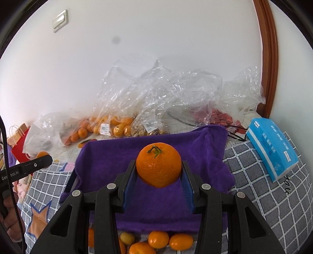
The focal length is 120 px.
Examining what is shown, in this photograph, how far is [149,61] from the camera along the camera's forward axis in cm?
33.4

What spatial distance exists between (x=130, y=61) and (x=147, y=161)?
35.8cm

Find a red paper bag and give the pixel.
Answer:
(18, 148)

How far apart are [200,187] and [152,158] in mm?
45

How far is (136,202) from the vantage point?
7.72 inches

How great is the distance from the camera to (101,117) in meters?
0.376

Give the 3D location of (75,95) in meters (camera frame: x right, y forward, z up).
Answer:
(-0.347, 0.395, 0.156)

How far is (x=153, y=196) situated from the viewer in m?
0.203

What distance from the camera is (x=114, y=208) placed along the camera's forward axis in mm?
63

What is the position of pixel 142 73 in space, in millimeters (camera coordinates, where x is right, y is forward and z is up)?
(-52, 355, 195)

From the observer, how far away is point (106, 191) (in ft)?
0.223

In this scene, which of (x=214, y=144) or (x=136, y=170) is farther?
(x=214, y=144)

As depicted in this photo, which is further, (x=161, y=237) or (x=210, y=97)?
(x=210, y=97)

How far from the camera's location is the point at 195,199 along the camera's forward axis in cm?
6.7

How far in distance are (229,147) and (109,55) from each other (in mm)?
449

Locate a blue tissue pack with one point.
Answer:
[273, 150]

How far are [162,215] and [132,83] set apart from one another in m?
0.342

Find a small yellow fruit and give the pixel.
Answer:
[127, 238]

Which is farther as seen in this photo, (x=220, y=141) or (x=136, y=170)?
(x=220, y=141)

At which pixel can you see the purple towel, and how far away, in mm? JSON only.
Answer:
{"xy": [117, 156], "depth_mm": 296}

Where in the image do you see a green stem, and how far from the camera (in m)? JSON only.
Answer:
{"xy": [157, 150], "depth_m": 0.103}

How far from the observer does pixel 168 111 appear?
29.9 cm
